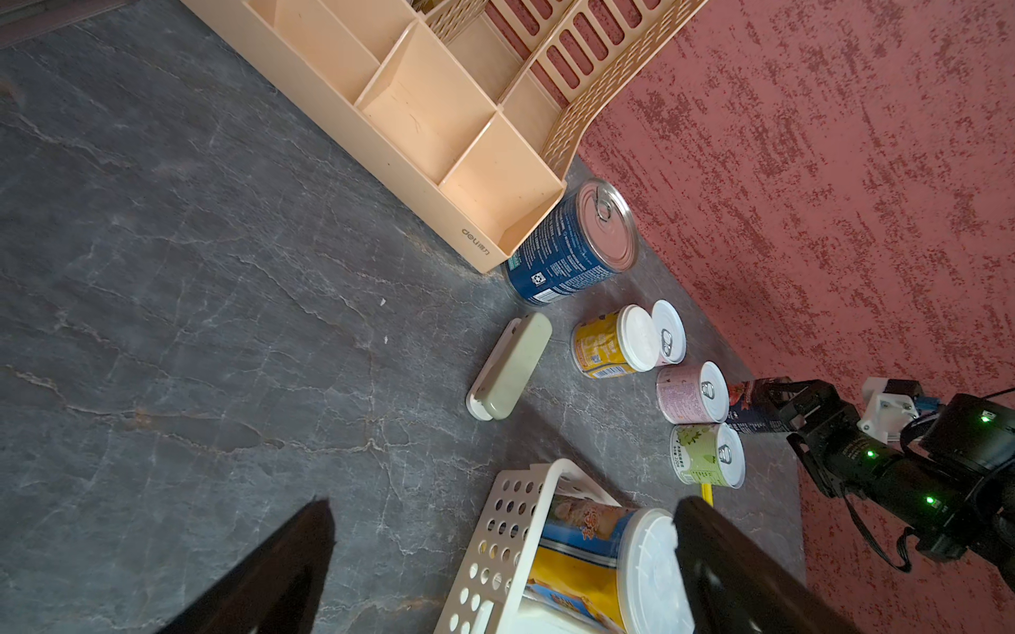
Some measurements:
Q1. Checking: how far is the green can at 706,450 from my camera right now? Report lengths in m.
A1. 0.451 metres

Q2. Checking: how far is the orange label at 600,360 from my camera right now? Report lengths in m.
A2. 0.388 metres

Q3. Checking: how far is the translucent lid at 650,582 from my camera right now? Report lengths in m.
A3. 0.190 metres

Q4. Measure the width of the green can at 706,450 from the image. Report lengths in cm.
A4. 9.5 centimetres

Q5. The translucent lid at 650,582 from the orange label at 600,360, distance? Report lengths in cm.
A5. 21.8 centimetres

